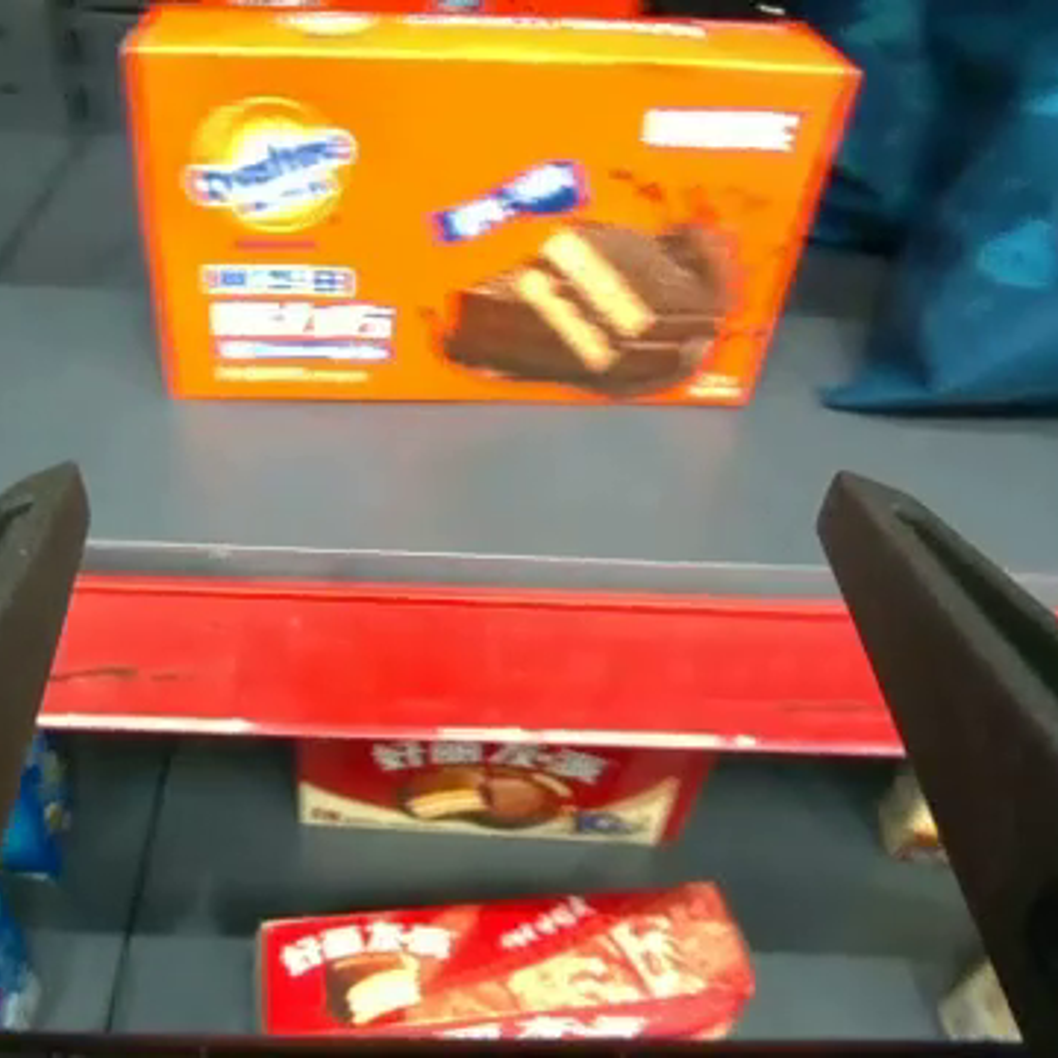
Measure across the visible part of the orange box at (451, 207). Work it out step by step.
Real size ≈ 17.1 cm
Edges: (141, 200), (808, 216)
Apparent size = √((808 − 141)² + (216 − 200)²) = 667 px
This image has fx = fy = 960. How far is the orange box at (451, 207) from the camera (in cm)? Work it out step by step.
Depth = focal length × real size ÷ apparent size = 960 × 17.1 ÷ 667 = 24.6 cm
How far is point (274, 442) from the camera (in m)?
0.27
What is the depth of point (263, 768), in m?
0.63
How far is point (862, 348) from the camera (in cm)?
32.1
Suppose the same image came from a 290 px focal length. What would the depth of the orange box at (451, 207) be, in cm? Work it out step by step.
Depth = focal length × real size ÷ apparent size = 290 × 17.1 ÷ 667 = 7.4 cm
